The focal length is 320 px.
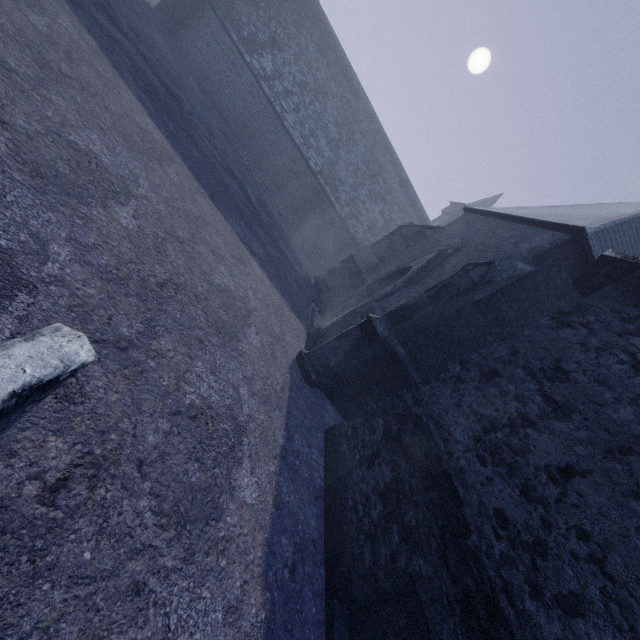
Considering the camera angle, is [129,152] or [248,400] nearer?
[248,400]

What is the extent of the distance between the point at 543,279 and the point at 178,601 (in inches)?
376

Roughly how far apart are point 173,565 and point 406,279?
9.72m

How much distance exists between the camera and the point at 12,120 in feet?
14.1

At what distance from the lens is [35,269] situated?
346 cm

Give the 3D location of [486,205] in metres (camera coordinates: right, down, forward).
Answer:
(20.08, -13.81, 38.59)

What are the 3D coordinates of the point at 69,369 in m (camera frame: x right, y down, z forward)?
(-1.16, 0.23, 1.48)

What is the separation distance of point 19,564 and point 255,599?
2.52 meters

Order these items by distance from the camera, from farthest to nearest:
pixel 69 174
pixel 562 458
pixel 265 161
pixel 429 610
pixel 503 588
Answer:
pixel 265 161 > pixel 69 174 > pixel 562 458 > pixel 429 610 > pixel 503 588

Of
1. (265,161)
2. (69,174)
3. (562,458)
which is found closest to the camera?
(562,458)

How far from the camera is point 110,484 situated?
299 centimetres

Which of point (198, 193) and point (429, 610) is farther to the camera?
point (198, 193)

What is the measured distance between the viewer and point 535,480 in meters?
4.30

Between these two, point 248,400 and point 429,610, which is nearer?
point 429,610

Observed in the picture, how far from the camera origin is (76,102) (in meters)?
5.92

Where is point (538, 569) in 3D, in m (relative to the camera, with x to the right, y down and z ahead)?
(2.45, 2.80, 3.59)

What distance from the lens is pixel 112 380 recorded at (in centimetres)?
357

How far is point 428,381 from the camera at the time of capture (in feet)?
23.4

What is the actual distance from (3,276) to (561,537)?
659cm

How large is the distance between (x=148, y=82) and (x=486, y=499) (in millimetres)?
13992

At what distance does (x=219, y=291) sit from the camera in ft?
22.8

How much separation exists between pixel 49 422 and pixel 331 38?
29.3 meters

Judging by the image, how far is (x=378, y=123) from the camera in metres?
25.1
